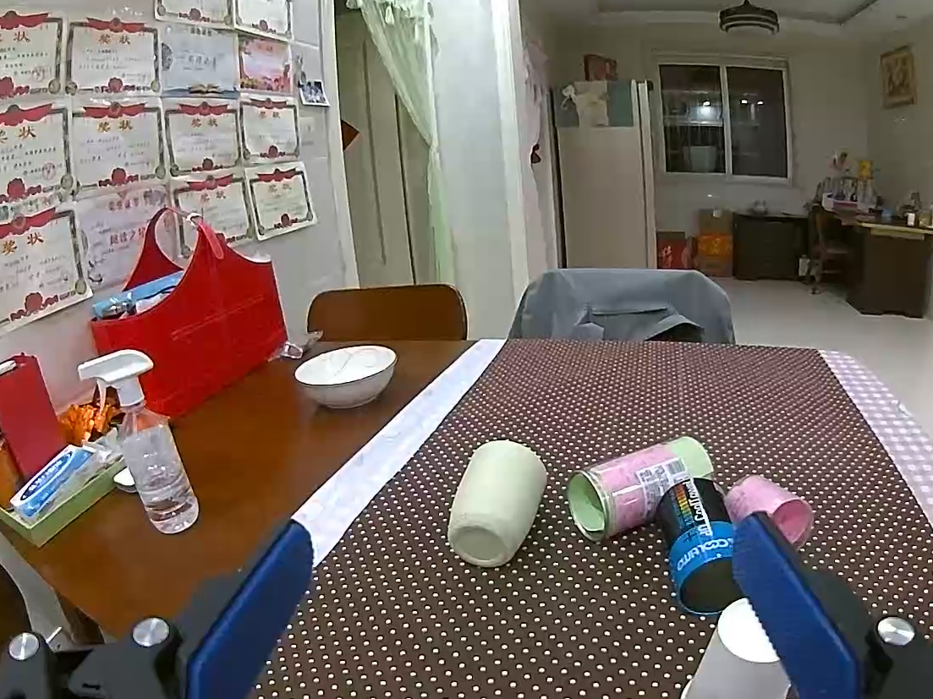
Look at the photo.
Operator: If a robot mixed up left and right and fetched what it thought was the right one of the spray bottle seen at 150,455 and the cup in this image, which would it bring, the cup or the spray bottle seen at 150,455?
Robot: the spray bottle
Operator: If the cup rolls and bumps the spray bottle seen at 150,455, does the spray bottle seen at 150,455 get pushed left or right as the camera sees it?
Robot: left
